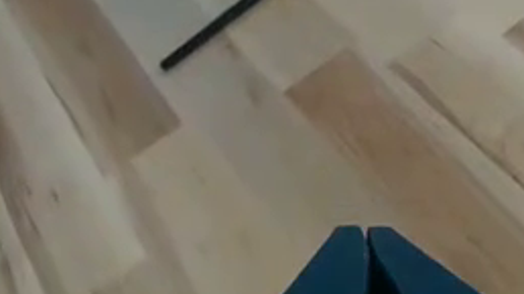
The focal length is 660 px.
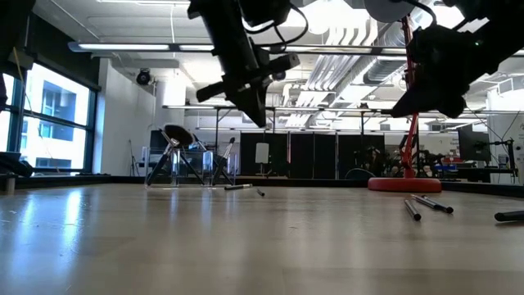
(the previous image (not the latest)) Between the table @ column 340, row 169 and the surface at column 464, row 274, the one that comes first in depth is the surface at column 464, row 274.
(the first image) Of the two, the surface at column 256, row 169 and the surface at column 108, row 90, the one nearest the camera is the surface at column 256, row 169.
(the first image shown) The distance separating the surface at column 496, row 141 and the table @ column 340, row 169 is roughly 6 centimeters.
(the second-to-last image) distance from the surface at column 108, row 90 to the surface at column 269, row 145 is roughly 10 centimeters
